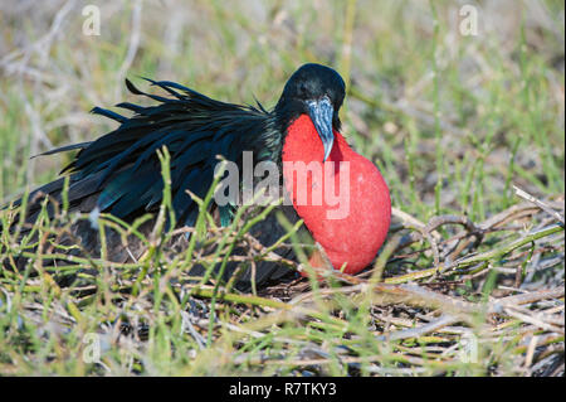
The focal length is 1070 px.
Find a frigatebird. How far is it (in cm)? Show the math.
Location: (229, 136)
Edge pixels: (43, 154), (380, 174)
Size in pixels = sqrt((380 - 43)^2 + (174 - 154)^2) = 338 px
True size ≈ 44.0 cm
Depth = focal length * true size / size in pixels = 1070 * 44.0 / 338 = 139.3 cm
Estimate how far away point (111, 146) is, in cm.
148.4
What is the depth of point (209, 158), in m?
1.39
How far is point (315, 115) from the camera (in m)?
1.36
